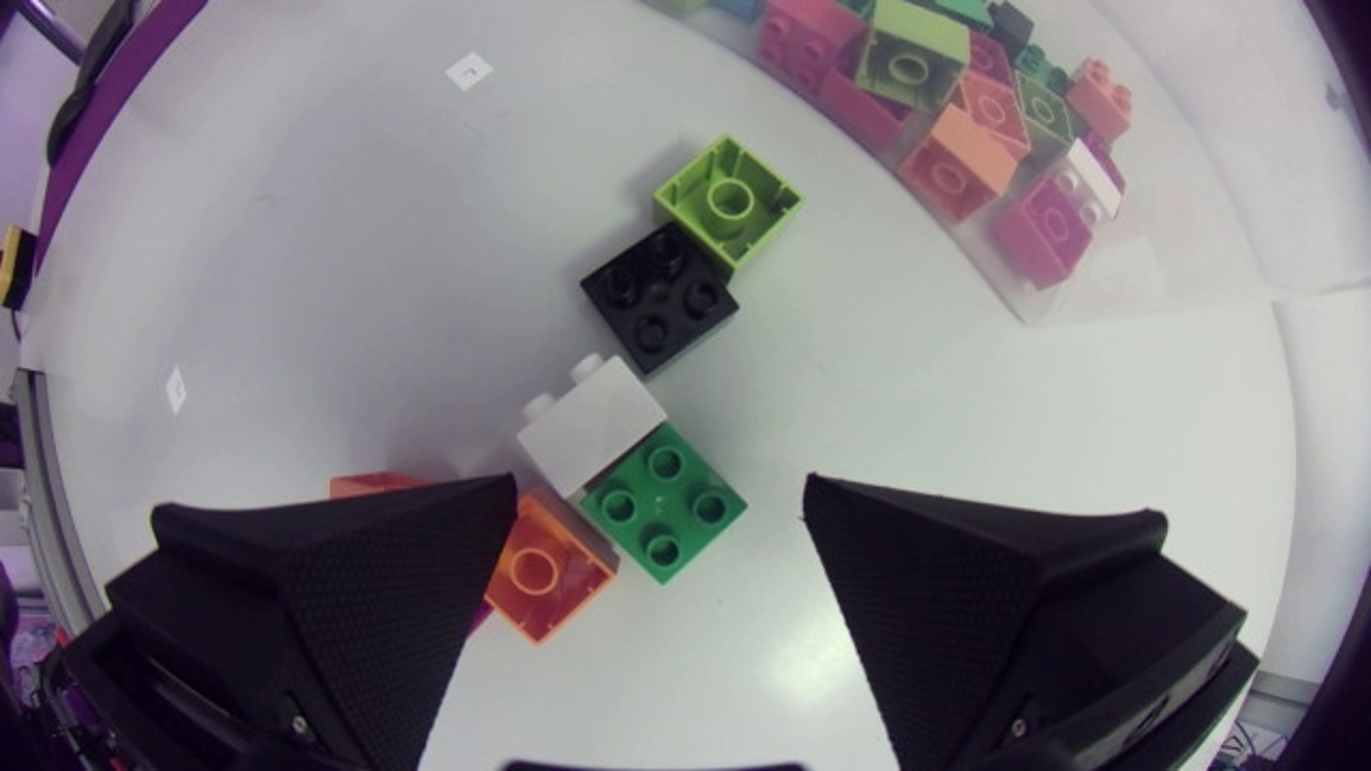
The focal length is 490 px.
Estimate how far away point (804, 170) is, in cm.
15.7
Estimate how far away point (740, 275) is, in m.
0.150
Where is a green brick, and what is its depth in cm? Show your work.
Location: (658, 502)
Endpoints: (619, 544), (704, 462)
Apparent span = sqrt((704 - 619)^2 + (544 - 462)^2) = 118 px
True span ≈ 3.1 cm
Distance from the camera = focal length * true span / apparent span = 490 * 3.1 / 118 = 12.9 cm
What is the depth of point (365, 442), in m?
0.140
